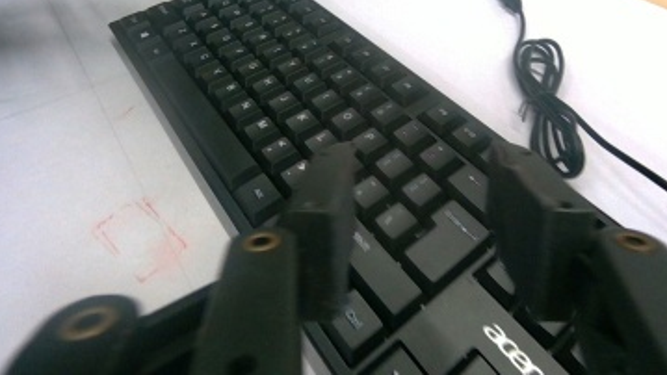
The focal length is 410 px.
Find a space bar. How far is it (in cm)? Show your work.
Position in the image: (223, 149)
Edge pixels: (188, 128), (214, 110)
Apparent size = √((214 − 188)² + (128 − 110)²) = 32 px
True size ≈ 1.6 cm
Depth = focal length × true size ÷ apparent size = 410 × 1.6 ÷ 32 = 20.5 cm
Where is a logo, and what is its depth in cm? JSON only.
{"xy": [508, 348], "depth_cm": 14.2}
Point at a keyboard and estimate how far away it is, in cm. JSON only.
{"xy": [272, 84], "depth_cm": 22.9}
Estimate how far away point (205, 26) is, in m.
0.268
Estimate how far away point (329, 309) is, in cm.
8.1
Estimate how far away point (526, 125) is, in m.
0.238
